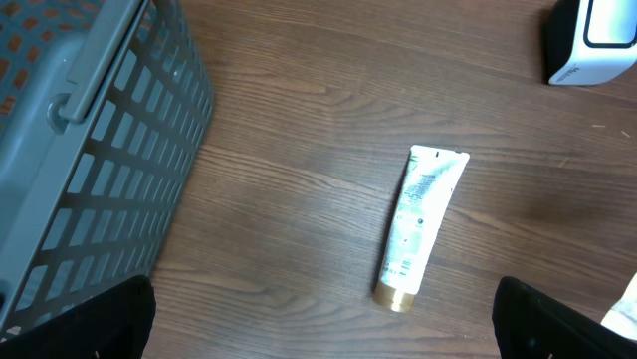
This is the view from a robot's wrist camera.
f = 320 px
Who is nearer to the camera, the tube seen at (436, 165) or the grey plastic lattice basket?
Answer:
Pretty sure it's the grey plastic lattice basket.
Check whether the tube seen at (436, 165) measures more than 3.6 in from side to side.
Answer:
No
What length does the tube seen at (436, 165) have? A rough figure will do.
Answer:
I'd say 8 in.
